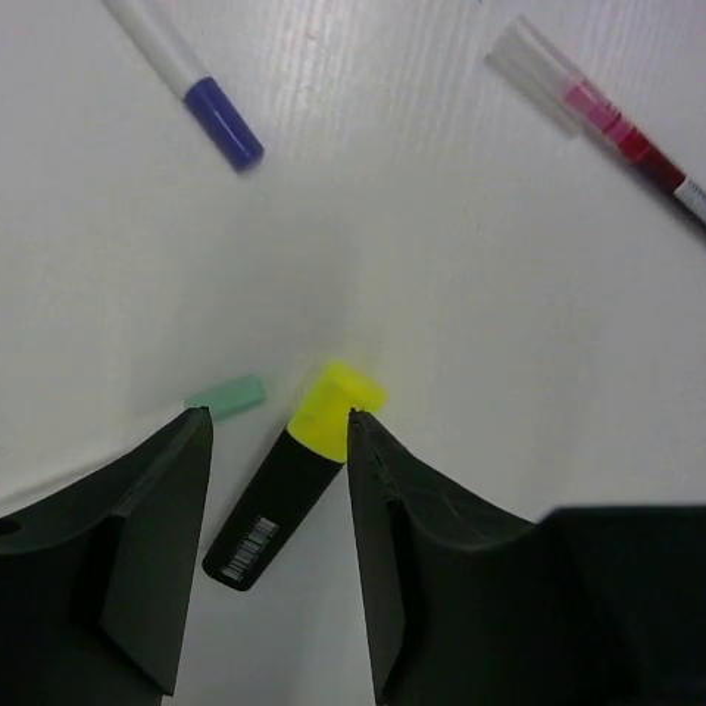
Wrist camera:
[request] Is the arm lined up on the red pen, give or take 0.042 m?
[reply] no
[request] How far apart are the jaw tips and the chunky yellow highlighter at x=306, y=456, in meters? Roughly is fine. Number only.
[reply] 0.07
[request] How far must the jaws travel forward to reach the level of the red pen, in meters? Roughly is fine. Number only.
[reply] 0.12
